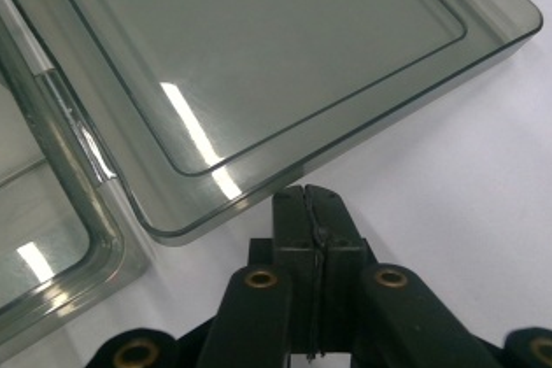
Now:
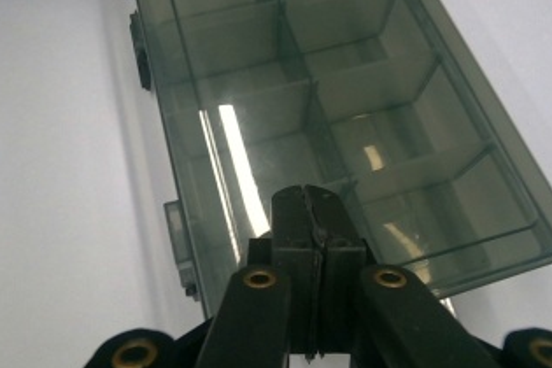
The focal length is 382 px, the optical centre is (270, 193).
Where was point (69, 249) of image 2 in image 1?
out of view
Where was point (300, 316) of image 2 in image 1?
on the gripper
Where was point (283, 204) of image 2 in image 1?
on the gripper
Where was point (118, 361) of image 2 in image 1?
on the gripper
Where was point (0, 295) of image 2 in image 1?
out of view
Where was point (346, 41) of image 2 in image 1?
out of view
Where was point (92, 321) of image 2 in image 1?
out of view
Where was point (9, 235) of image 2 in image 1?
out of view
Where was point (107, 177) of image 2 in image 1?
out of view
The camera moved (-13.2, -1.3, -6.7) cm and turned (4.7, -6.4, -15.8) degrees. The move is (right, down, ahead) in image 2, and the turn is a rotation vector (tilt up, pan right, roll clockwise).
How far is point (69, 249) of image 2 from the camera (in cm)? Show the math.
In image 1: out of view, so can't triangulate
Depth ≈ 17.8 cm
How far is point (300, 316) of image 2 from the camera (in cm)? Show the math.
In image 1: it moves with the camera, so can't triangulate
Depth ≈ 8.1 cm
